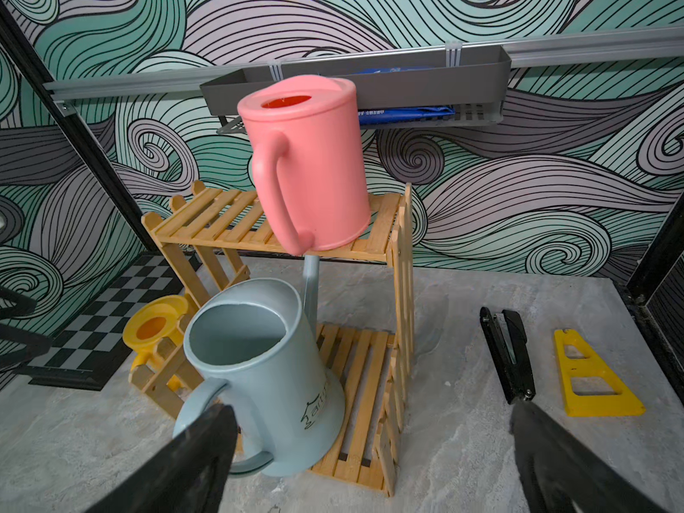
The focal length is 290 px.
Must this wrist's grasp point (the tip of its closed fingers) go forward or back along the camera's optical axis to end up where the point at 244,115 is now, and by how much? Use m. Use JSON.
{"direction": "forward", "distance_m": 0.122}

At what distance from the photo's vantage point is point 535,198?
506 mm

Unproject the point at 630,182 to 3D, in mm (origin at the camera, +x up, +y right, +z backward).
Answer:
(117, 488, -441)

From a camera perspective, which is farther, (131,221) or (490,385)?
(131,221)

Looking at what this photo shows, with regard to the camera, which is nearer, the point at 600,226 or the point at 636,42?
the point at 636,42

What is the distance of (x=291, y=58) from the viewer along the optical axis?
493mm

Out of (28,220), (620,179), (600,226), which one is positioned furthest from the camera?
(28,220)

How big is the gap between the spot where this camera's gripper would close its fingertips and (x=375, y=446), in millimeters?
206

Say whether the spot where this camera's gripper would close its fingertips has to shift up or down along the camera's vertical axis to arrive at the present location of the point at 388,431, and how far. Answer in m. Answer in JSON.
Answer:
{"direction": "down", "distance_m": 0.122}

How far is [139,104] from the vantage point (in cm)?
64.4

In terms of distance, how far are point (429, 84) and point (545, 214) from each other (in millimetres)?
368

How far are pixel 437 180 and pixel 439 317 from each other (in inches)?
9.67

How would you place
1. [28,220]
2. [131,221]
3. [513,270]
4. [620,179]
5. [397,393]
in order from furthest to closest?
[131,221]
[28,220]
[513,270]
[620,179]
[397,393]

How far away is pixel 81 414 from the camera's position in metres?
0.518

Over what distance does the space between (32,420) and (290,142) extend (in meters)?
0.649

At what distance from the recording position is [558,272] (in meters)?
0.570

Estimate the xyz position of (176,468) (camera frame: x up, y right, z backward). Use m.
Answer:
(-0.049, -0.040, -0.076)

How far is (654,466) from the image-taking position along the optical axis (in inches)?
12.54

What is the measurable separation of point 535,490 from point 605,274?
664 mm

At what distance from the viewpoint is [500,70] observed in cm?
28.8

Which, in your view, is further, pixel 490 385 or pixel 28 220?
pixel 28 220

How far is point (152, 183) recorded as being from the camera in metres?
0.770

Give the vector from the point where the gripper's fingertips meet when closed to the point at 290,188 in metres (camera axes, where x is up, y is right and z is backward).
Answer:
(0.100, -0.049, -0.139)

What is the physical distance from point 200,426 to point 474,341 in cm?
48.3

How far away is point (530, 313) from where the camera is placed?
0.497m

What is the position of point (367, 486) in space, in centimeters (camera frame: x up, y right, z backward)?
(-26.6, 3.3, -35.8)

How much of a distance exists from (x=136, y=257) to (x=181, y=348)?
481 mm
